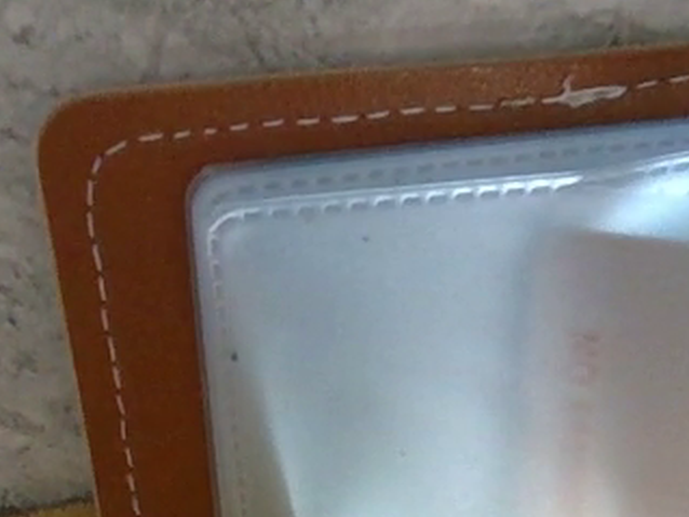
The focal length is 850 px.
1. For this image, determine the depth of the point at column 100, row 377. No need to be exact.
Around 7 centimetres.
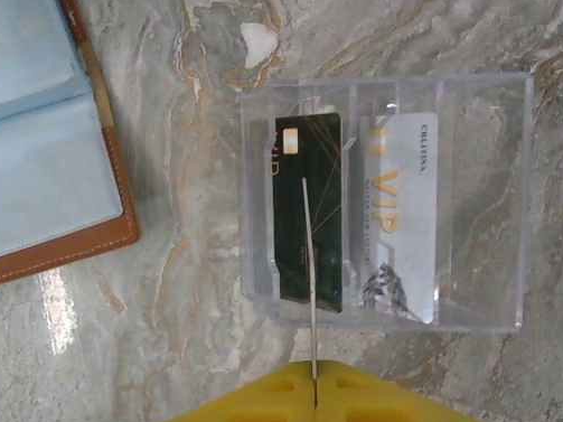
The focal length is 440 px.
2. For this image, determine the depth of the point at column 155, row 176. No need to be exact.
Around 22 centimetres.
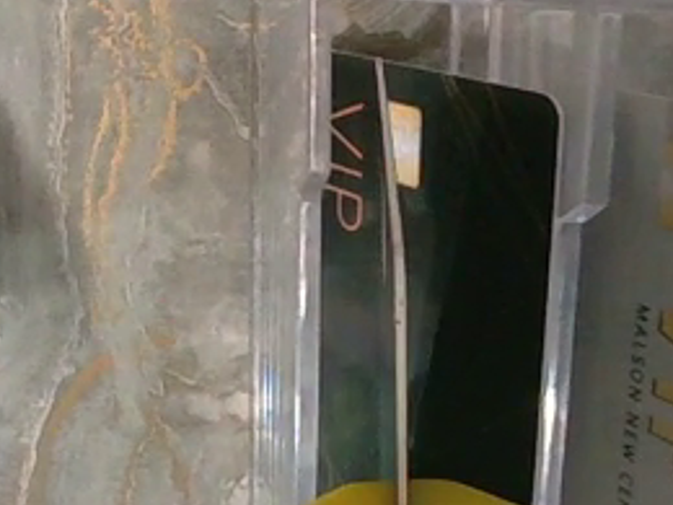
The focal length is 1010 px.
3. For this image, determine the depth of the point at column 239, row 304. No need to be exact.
Around 18 centimetres.
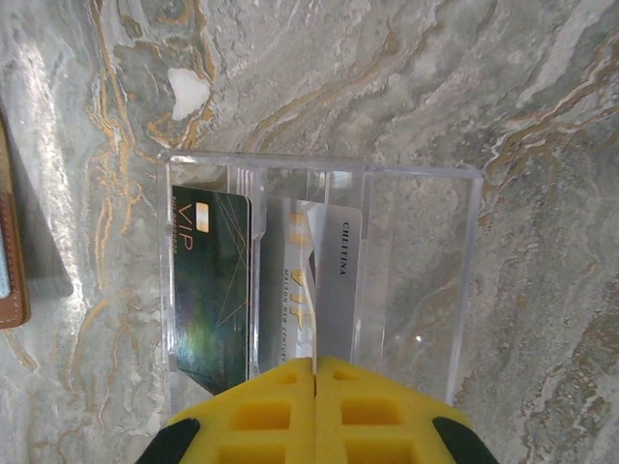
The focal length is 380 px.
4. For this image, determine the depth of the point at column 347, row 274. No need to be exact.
Around 12 centimetres.
